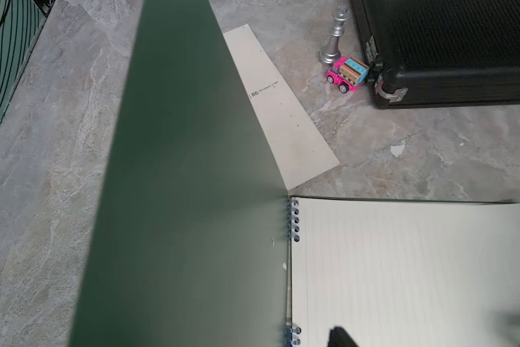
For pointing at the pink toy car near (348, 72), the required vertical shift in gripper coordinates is up.
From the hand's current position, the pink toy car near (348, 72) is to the right.
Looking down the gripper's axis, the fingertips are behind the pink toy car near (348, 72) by 31.5 cm.
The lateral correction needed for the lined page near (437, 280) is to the right.
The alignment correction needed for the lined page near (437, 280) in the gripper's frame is 19.9 cm right and 12.2 cm down.
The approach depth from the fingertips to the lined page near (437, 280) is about 14.5 cm.
